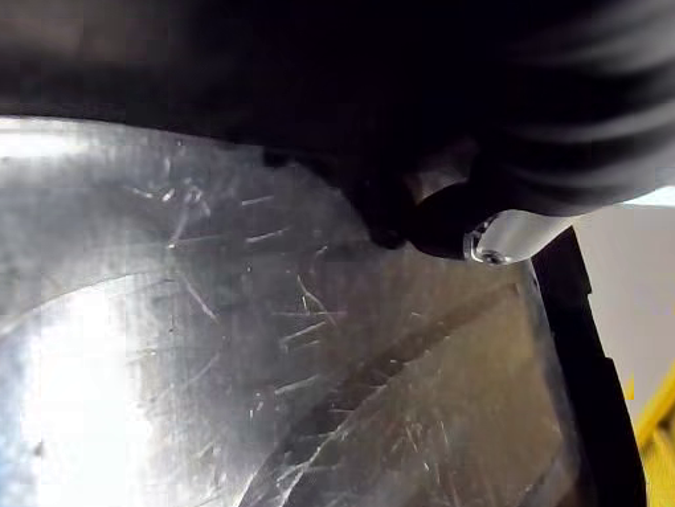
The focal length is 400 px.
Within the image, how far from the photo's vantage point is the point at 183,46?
0.07 m

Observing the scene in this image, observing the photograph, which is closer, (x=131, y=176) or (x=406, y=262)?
(x=131, y=176)

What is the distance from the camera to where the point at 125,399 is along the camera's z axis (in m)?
0.07

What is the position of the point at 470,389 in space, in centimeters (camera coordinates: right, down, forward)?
(4.1, 4.3, 12.2)

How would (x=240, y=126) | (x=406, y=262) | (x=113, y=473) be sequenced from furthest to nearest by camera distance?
1. (x=406, y=262)
2. (x=240, y=126)
3. (x=113, y=473)

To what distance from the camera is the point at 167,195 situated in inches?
3.10

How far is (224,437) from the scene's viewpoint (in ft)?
0.25

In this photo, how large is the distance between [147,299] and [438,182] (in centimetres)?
7.5

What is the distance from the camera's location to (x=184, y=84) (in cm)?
7.8

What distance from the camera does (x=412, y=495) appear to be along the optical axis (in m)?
0.10

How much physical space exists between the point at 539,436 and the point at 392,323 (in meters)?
0.08

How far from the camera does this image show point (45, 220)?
0.222 ft

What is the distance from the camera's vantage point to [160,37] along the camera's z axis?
0.232 feet

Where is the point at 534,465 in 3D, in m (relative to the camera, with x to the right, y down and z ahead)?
(0.069, 0.074, 0.136)

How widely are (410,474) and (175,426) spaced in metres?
0.06

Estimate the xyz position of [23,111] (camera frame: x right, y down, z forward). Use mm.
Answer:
(-55, -25, 71)

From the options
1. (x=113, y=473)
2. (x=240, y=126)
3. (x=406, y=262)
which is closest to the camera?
(x=113, y=473)

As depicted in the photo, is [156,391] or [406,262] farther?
[406,262]

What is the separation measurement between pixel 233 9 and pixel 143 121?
0.03 m

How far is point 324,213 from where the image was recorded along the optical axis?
100 millimetres

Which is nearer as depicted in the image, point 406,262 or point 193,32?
point 193,32

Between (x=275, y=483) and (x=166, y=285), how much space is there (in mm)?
47

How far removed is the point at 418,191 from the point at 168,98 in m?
0.06
